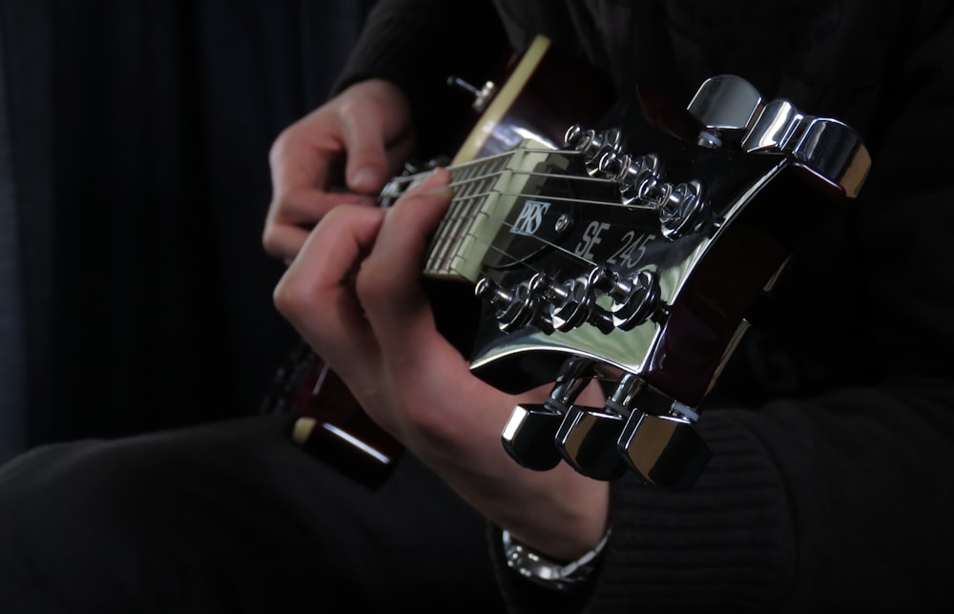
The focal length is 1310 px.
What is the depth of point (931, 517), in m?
1.254
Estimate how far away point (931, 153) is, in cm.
131.9
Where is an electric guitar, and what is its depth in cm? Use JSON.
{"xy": [605, 266], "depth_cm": 98.0}
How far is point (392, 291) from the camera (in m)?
1.245
